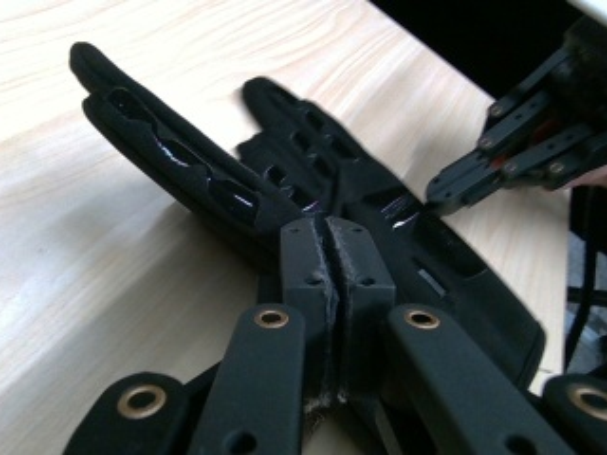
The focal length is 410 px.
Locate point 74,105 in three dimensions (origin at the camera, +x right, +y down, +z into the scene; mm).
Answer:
(-110, -59, 192)

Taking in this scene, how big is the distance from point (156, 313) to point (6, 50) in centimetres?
15.1

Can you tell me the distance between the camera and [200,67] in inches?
9.85

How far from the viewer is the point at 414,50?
0.409 metres

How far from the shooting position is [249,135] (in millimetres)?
236

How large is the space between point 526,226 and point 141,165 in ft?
0.946

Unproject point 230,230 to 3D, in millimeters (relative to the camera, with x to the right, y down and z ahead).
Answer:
(-25, 1, 138)

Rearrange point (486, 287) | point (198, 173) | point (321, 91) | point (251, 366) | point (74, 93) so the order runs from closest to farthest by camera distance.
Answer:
1. point (251, 366)
2. point (198, 173)
3. point (74, 93)
4. point (486, 287)
5. point (321, 91)

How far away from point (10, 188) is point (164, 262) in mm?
66

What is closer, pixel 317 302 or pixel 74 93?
pixel 317 302

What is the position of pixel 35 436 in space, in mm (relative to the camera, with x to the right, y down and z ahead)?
(-82, 64, 121)

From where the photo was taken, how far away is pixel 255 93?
0.816 ft

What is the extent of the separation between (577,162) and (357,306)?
7.99 inches

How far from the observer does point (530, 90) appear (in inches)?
9.88

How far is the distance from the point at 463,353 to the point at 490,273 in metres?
0.183

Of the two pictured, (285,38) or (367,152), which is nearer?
(367,152)

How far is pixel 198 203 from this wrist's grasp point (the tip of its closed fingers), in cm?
4.5

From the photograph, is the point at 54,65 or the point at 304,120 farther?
the point at 304,120

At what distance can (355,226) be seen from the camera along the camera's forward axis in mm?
111

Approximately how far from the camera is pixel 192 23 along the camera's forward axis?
271mm

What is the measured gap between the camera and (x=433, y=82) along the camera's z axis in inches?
15.31

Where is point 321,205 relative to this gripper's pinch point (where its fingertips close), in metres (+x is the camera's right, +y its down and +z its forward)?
(0.005, -0.019, 0.099)

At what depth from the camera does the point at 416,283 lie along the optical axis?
0.205m

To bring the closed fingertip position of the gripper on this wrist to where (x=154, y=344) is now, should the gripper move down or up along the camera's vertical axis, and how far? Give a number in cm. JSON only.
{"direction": "down", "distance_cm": 3.6}

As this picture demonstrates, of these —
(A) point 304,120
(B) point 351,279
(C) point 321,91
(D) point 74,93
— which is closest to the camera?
(B) point 351,279

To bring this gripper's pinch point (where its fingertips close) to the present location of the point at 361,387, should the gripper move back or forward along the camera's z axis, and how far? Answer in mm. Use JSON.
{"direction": "back", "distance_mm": 29}

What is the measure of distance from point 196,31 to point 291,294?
0.246 m
